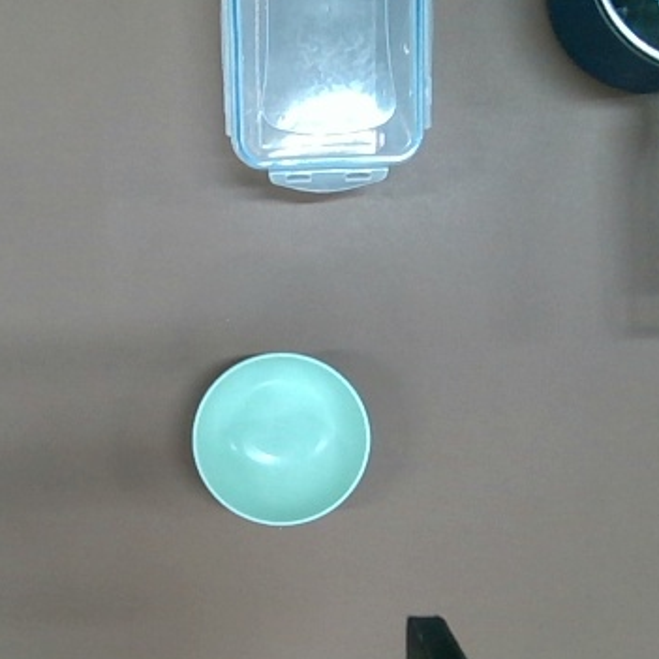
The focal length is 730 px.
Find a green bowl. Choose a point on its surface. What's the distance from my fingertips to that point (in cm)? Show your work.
Where the fingertips would meet: at (193, 631), depth ≈ 16.4 cm
Green bowl: at (280, 442), depth ≈ 59.8 cm
Ahead = object depth - fingertip depth = 59.8 - 16.4 = 43.4 cm
Right of the fingertips ≈ 4.3 cm
Down from the fingertips ≈ 0.2 cm
Total distance = √(ahead² + right² + down²) = √(43.4² + 4.3² + 0.2²) = 43.6 cm
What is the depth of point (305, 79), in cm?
49.2
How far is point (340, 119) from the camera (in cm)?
49.3
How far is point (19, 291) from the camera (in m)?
0.59
